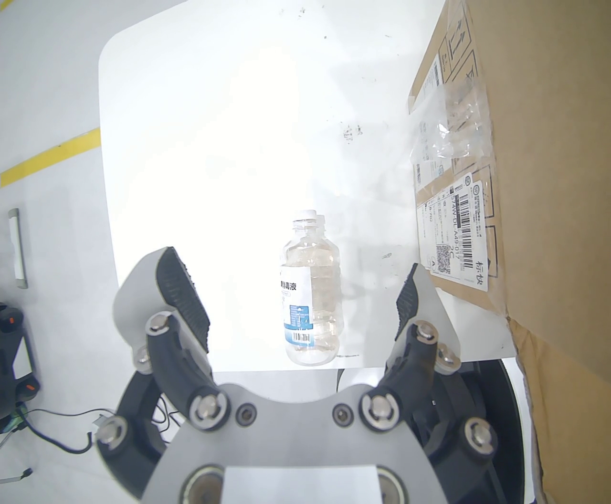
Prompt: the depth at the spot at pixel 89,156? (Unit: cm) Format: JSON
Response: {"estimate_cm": 109.2}

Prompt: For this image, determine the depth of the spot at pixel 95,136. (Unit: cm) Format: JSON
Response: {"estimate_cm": 107.6}

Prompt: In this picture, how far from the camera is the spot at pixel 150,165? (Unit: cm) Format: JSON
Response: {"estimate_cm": 35.1}

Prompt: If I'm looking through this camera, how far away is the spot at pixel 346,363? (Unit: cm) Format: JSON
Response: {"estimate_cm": 31.2}

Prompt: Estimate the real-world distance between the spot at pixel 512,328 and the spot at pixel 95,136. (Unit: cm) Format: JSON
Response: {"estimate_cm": 161.9}

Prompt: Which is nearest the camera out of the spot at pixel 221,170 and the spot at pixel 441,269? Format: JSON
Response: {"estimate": "spot at pixel 441,269"}

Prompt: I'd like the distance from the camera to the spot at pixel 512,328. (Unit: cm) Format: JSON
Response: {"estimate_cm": 13.0}

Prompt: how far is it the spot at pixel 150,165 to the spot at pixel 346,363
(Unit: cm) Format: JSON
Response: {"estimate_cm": 42.1}

